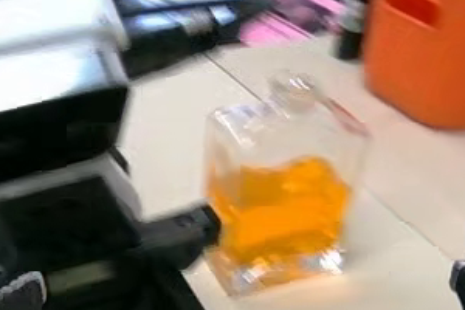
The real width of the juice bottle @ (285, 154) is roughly 10cm.
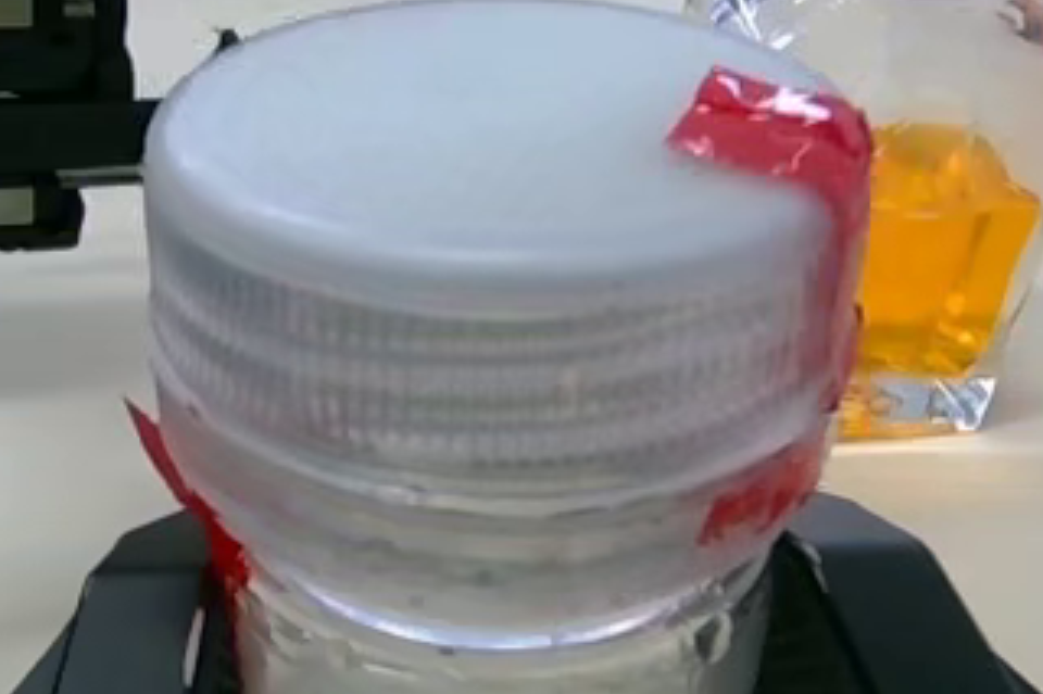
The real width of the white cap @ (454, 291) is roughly 3cm.
